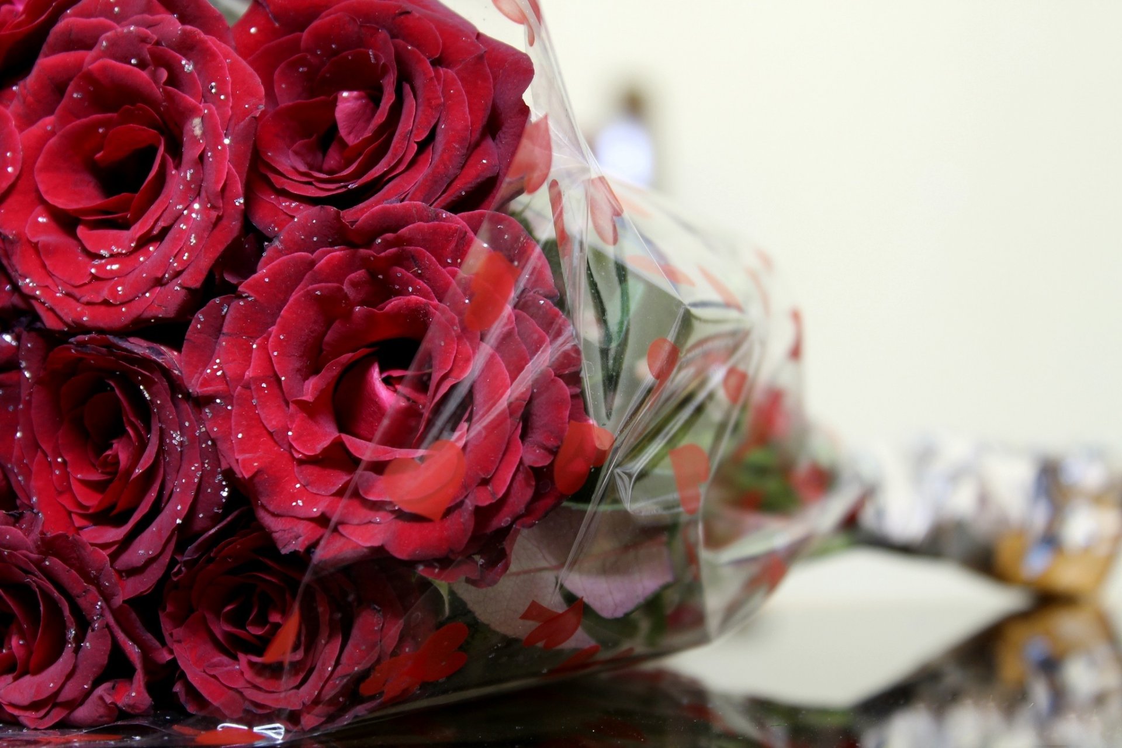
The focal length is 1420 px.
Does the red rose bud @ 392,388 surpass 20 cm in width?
No
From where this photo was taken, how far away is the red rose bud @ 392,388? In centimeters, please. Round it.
Approx. 26 cm
